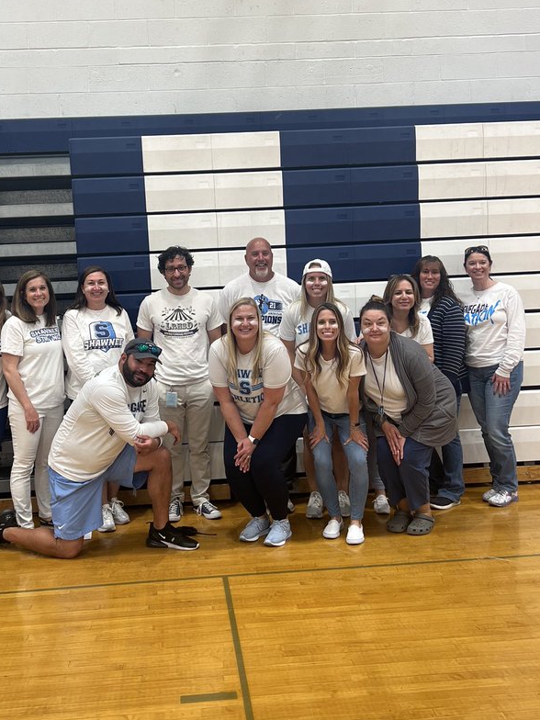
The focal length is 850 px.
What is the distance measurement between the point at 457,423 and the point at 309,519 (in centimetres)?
101

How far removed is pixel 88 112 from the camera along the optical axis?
5.91m

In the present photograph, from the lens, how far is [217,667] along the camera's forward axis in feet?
9.74

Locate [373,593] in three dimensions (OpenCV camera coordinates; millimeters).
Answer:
(419, 952, 3564)

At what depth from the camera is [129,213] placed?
16.8ft

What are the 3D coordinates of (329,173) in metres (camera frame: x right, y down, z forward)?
(0.37, -1.17, 5.26)

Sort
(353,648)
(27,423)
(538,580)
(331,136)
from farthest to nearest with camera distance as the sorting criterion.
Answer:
(331,136) → (27,423) → (538,580) → (353,648)

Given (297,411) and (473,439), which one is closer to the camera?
(297,411)

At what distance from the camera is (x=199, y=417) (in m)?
4.75

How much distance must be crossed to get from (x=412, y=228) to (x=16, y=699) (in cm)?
359

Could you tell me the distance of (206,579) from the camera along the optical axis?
3.80 metres

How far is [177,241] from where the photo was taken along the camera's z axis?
5141 millimetres

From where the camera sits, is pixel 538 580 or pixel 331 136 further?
pixel 331 136

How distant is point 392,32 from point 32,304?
11.3ft

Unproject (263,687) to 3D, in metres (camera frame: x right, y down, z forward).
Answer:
(-0.03, 1.06, 2.82)

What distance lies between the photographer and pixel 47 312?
448cm

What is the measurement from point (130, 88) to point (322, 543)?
354 cm

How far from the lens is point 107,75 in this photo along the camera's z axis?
19.3 feet

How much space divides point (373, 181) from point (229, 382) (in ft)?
5.93

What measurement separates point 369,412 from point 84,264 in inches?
77.2

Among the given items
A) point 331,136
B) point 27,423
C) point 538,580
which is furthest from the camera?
point 331,136

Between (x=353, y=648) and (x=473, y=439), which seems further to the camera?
(x=473, y=439)

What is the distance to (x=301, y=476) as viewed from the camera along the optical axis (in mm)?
5180
